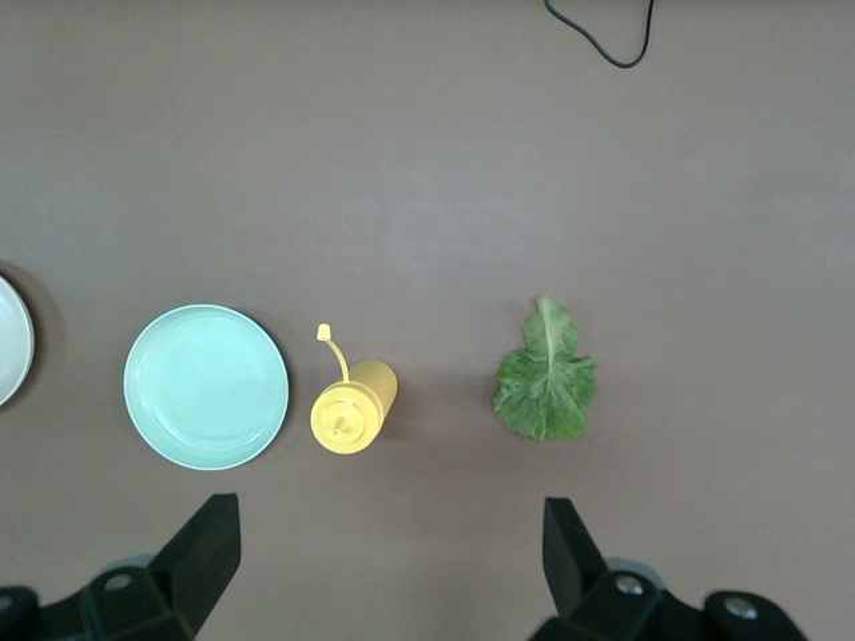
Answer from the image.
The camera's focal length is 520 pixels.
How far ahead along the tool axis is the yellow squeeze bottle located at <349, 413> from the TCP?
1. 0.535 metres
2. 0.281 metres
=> 2
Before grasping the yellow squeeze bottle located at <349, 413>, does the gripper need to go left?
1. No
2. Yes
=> 2
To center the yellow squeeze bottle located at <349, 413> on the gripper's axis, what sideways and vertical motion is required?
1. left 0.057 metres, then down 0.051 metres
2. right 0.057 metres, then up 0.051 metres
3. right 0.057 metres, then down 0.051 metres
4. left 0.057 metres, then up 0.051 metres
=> 1
